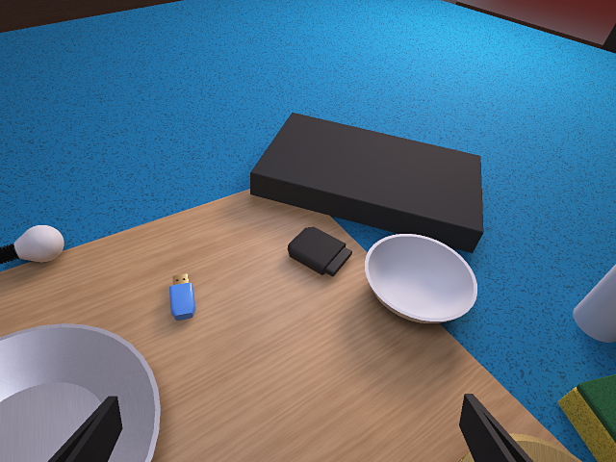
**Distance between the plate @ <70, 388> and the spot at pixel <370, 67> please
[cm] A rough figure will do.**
65 cm.

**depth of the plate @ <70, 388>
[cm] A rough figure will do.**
27 cm.

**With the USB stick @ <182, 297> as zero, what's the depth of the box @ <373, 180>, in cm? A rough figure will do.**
10 cm.

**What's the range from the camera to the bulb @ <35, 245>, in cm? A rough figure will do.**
32 cm.

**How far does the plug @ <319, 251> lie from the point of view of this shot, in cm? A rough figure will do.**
37 cm.

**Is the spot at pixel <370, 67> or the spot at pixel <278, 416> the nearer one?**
The spot at pixel <278, 416>.

